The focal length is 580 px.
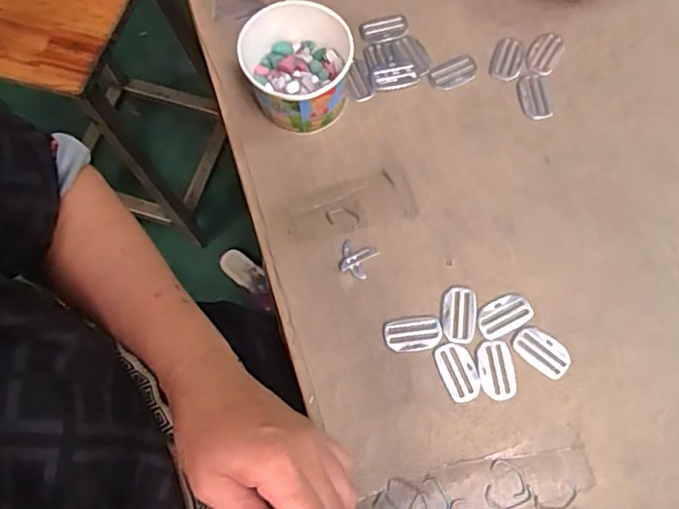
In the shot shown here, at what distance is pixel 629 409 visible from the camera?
1.466 ft

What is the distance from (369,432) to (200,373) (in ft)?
0.565

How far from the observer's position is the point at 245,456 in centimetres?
30.0

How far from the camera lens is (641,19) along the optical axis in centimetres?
55.9

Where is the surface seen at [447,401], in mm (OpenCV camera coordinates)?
(85, 116, 456)

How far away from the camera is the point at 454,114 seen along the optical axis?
21.00 inches

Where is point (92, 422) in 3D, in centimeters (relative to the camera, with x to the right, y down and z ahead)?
(-13.0, 8.8, 30.6)

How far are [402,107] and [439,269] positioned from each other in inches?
6.26

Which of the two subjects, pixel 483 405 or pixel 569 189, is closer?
pixel 483 405

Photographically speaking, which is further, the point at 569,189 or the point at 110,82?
the point at 110,82

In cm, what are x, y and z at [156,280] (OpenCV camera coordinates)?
(-11.5, 1.7, 36.3)

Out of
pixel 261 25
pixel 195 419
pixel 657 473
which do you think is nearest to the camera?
pixel 195 419

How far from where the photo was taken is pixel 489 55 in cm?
54.9

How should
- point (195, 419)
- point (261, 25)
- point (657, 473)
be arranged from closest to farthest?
1. point (195, 419)
2. point (657, 473)
3. point (261, 25)

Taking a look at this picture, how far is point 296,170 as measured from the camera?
0.525 metres

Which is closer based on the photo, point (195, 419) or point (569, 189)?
point (195, 419)

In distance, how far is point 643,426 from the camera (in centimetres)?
44.2

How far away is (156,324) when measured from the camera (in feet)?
1.147

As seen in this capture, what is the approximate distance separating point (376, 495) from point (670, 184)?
362 millimetres

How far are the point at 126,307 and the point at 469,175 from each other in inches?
12.12

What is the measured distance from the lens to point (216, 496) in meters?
0.310

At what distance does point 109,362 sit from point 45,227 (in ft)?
0.278

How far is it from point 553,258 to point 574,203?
2.13 inches
